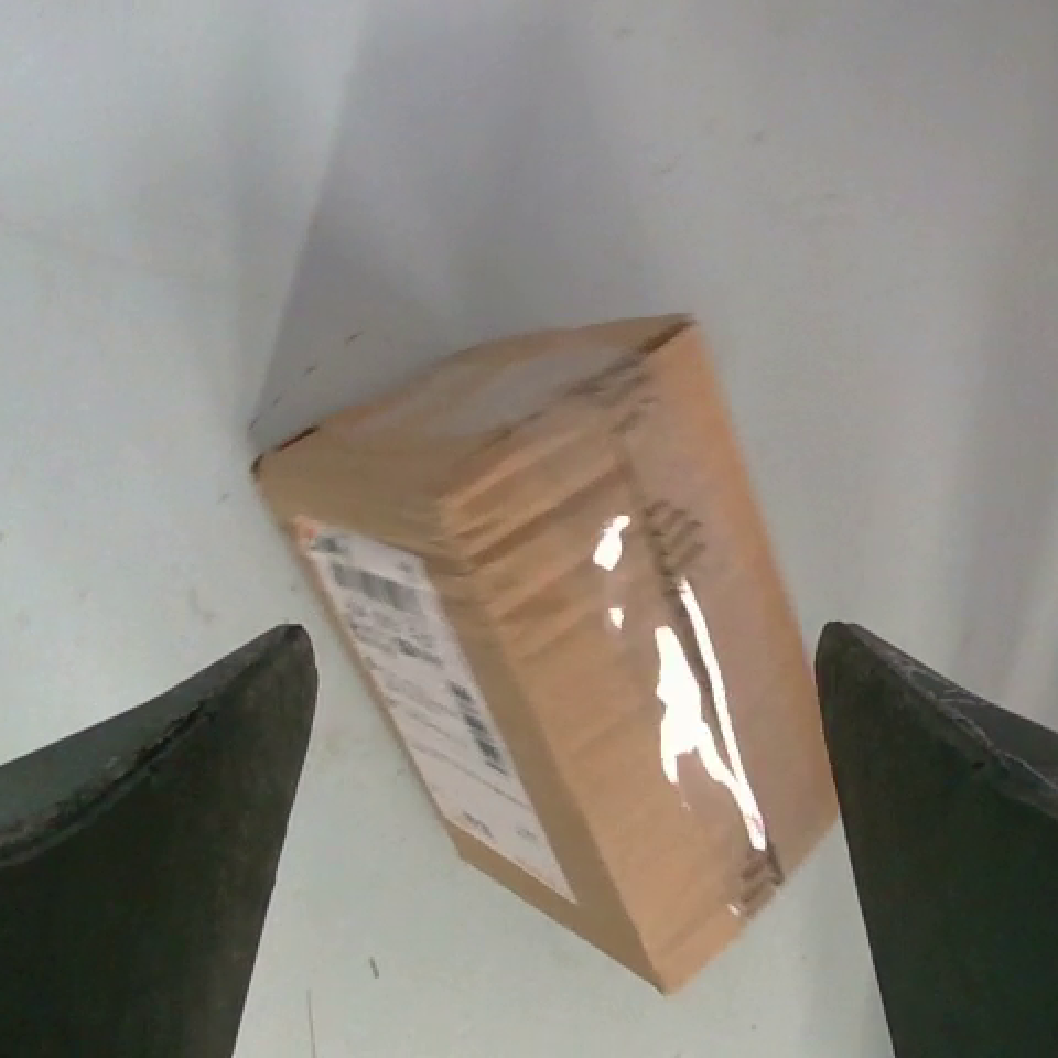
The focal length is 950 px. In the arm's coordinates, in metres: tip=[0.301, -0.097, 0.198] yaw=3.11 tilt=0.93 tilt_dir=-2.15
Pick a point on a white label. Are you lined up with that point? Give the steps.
White label: at (375, 583)
Spot straight below the gripper: (220, 523)
Error right in the image: about 0.024 m
Error up in the image: about -0.012 m
Image right, in the arm's axes = (cos(yaw), sin(yaw)) = (cos(3.11), sin(3.11)) = (-1.000, 0.032)
Image up, in the arm's axes = (-sin(yaw), cos(yaw)) = (-0.032, -1.000)
Move = error right * image right + error up * image up = 0.024 * (-1.000, 0.032) + (-0.012) * (-0.032, -1.000) = (-0.024, 0.013) m
New position = tip + move = (0.301, -0.097) + (-0.024, 0.013) = (0.277, -0.084) m
Length of the move = sqrt((-0.024)^2 + 0.013^2) = 0.027 m
Lined up (within 0.02 m)? 0.027 >= 0.02, so no
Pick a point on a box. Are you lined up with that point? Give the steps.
Box: at (516, 512)
Spot straight below the gripper: (220, 523)
Error right in the image: about 0.035 m
Error up in the image: about 0.013 m
Image right, in the arm's axes = (cos(yaw), sin(yaw)) = (cos(3.11), sin(3.11)) = (-1.000, 0.032)
Image up, in the arm's axes = (-sin(yaw), cos(yaw)) = (-0.032, -1.000)
Move = error right * image right + error up * image up = 0.035 * (-1.000, 0.032) + 0.013 * (-0.032, -1.000) = (-0.035, -0.012) m
New position = tip + move = (0.301, -0.097) + (-0.035, -0.012) = (0.266, -0.109) m
Length of the move = sqrt((-0.035)^2 + (-0.012)^2) = 0.037 m
Lined up (within 0.02 m)? 0.037 >= 0.02, so no
